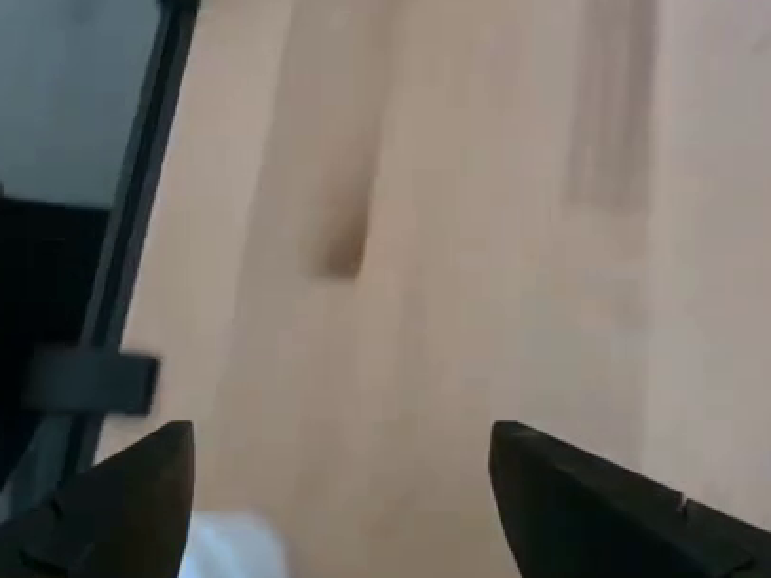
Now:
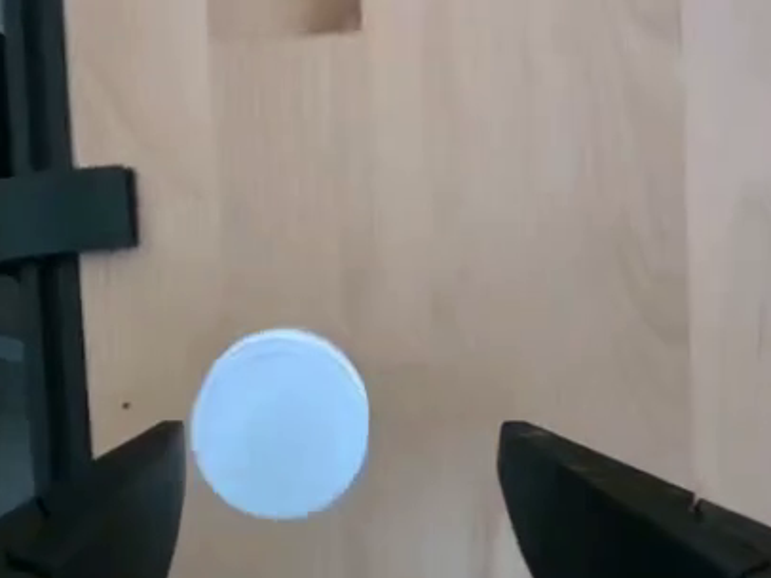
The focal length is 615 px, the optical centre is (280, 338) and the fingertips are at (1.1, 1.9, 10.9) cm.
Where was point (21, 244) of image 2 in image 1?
[69, 399]
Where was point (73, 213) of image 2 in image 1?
[107, 383]
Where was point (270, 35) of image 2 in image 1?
[287, 272]
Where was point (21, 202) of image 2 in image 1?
[77, 368]
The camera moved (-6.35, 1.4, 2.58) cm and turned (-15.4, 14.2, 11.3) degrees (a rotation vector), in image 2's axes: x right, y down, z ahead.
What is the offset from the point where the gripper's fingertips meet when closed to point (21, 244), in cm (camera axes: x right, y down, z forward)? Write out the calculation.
Match in image 1: (69, 399)
Lens distortion: small
With the camera's turn undone = (69, 399) rotated by (15.4, -14.2, -11.3) degrees = (-119, 292)
Parallax in x = -119 − 21 = -140 px
Pixels from centre = -119 − 280 = -399 px
Depth = (focal length × move right − pixels from centre × move ahead) / parallax = (615 × (-6.35) − (-399) × 2.58) / (-140) = (-3905.25 − (-1029.42)) / (-140) = -2875.83 / (-140) = 20.5 cm
Right of the camera = (x − centre x) × depth / focal length = (21 − 280) × 20.5 / 615 = -8.6 cm
Down from the camera = (y − centre y) × depth / focal length = (244 − 338) × 20.5 / 615 = -3.1 cm
Offset = (right, down, depth) − fingertips = (-8.6, -3.1, 20.5) − (1.1, 1.9, 10.9) = (-9.7, -5.0, 9.6) cm
Between the fingers? no
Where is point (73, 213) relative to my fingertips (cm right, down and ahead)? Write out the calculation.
Match in image 1: (107, 383)
Lens distortion: small
With the camera's turn undone = (107, 383) rotated by (15.4, -14.2, -11.3) degrees = (-79, 266)
Parallax in x = -79 − 73 = -152 px
Pixels from centre = -79 − 280 = -359 px
Depth = (focal length × move right − pixels from centre × move ahead) / parallax = (615 × (-6.35) − (-359) × 2.58) / (-152) = (-3905.25 − (-926.22)) / (-152) = -2979.03 / (-152) = 19.6 cm
Right of the camera = (x − centre x) × depth / focal length = (73 − 280) × 19.6 / 615 = -6.6 cm
Down from the camera = (y − centre y) × depth / focal length = (213 − 338) × 19.6 / 615 = -4.0 cm
Offset = (right, down, depth) − fingertips = (-6.6, -4.0, 19.6) − (1.1, 1.9, 10.9) = (-7.7, -5.9, 8.7) cm
Between the fingers? no
